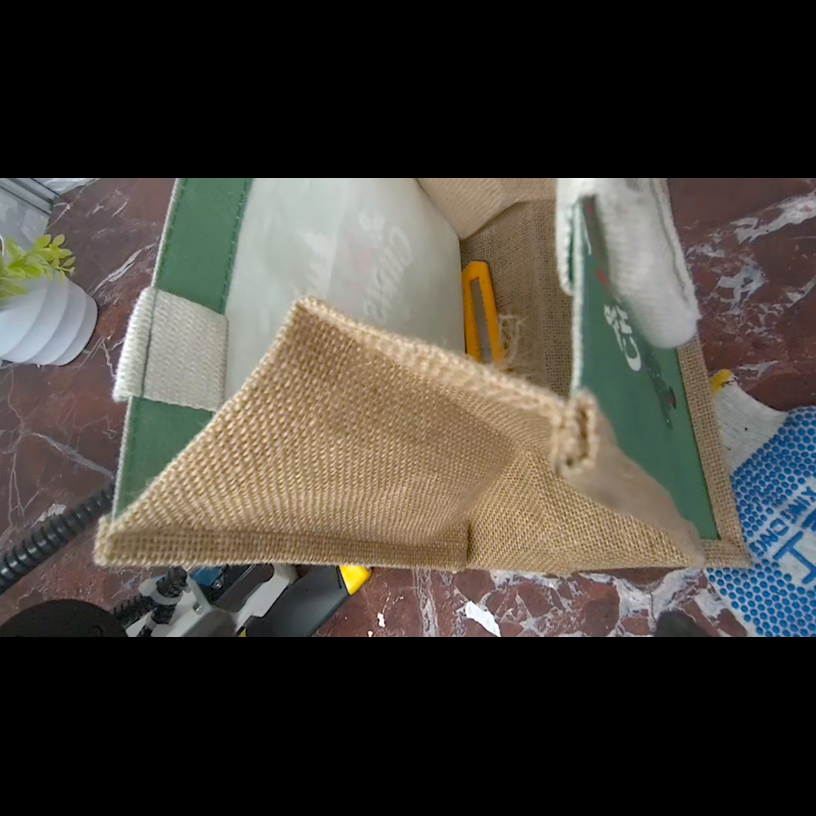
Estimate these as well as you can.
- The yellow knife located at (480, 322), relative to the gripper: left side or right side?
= right
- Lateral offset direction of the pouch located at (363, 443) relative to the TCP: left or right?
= left
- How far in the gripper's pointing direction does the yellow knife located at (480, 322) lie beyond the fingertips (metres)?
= 0.274
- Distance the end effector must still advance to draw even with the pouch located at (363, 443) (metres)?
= 0.076
